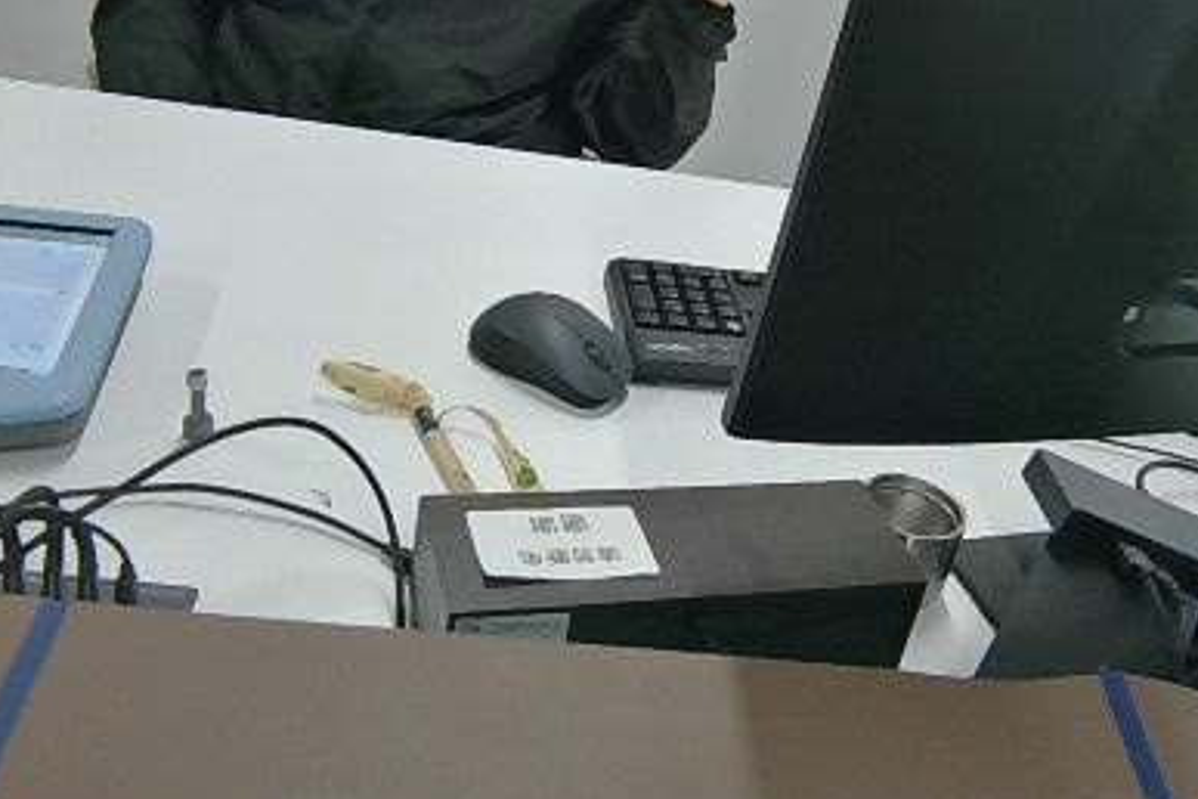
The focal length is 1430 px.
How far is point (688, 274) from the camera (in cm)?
99.8
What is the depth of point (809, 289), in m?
0.58
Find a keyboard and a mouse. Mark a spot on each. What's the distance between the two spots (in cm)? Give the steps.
Keyboard: pixel (682, 317), depth ≈ 94.5 cm
Mouse: pixel (543, 342), depth ≈ 86.7 cm
Offset in the image plane ≈ 8.6 cm
Depth offset = 94.5 - 86.7 = 7.8 cm
Straight-line distance = sqrt(offset in the image plane^2 + depth offset^2) = sqrt(8.6^2 + 7.8^2) = 11.6 cm
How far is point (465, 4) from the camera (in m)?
1.41
